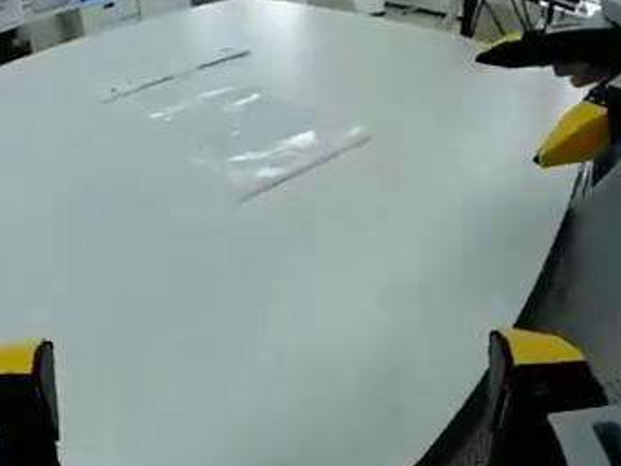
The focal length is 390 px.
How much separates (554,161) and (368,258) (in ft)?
0.482

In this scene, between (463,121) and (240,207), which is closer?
(240,207)

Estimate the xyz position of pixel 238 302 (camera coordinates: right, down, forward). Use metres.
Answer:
(-0.047, 0.047, 0.252)

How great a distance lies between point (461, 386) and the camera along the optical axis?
20.3cm

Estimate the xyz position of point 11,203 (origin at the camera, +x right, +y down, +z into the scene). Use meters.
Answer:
(-0.310, -0.018, 0.320)

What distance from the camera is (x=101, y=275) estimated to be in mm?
263

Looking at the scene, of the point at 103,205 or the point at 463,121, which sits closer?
the point at 103,205

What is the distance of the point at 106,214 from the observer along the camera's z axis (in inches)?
12.44

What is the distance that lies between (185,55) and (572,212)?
28.26 inches

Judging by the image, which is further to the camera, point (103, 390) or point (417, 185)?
point (417, 185)

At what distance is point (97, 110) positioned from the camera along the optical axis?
492 millimetres

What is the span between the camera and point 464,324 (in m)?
0.237

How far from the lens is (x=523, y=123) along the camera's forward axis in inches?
18.19

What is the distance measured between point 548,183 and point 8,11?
2.617 metres

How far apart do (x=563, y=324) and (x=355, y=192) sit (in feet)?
0.689

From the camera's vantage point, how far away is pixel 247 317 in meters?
0.244

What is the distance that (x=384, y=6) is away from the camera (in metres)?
4.478

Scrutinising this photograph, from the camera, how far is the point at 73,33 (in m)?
2.095

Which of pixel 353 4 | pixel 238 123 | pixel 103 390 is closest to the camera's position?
pixel 103 390

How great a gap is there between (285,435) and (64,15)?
3.059 meters

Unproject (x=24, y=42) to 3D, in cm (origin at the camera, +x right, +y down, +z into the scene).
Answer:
(-331.3, -208.7, 320.4)

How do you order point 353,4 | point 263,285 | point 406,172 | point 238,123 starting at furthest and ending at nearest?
point 353,4 → point 238,123 → point 406,172 → point 263,285

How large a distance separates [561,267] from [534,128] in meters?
0.264
